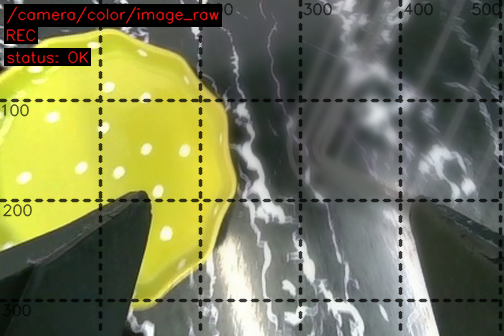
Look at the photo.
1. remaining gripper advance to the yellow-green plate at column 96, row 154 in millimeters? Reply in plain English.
Looks like 127 millimetres.
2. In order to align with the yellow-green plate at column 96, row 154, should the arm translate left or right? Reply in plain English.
Left, I think.
